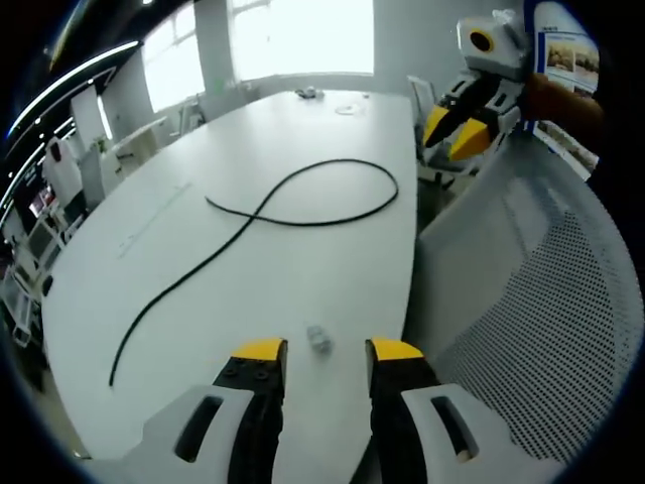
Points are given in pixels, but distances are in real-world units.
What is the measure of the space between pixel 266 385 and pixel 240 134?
890 mm

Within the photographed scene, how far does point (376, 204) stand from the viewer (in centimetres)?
39.3

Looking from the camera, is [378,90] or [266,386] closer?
[266,386]

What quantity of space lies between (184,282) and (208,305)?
0.221 feet

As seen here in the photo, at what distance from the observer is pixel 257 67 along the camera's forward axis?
5.588 feet

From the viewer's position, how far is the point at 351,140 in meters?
0.61

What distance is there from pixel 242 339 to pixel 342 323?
0.413ft

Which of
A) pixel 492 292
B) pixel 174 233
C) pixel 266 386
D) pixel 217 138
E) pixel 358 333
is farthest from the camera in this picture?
pixel 217 138

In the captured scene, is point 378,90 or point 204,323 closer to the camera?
point 204,323

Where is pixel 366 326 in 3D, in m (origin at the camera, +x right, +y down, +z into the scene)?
(0.049, 0.099, 0.242)

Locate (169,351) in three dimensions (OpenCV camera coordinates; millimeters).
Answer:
(-216, 148, 209)

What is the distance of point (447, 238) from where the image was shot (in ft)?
0.85

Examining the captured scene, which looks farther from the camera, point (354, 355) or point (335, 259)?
point (335, 259)

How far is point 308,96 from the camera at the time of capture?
1.16m

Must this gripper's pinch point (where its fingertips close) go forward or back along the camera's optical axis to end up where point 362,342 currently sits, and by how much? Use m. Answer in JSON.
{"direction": "forward", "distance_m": 0.113}

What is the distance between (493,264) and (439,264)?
0.10 meters

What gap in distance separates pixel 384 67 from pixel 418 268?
215.6 centimetres

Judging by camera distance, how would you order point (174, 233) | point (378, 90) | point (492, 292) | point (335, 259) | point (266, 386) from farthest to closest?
point (378, 90), point (174, 233), point (335, 259), point (492, 292), point (266, 386)

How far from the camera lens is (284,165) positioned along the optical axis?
20.00 inches

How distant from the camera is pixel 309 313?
256 mm

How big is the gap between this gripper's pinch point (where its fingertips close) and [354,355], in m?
0.13

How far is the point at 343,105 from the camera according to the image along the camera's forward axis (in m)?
1.01

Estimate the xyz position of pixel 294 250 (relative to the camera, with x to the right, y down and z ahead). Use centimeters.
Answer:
(-4.7, 0.9, 32.4)

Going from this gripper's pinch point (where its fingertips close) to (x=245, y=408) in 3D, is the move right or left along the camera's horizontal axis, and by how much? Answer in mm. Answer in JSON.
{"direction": "left", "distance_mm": 29}

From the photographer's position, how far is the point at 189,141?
78.7 cm

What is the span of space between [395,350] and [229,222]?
368 millimetres

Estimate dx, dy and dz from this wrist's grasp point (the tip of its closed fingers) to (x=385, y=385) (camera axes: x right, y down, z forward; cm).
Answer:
(1.9, -0.6, -5.0)
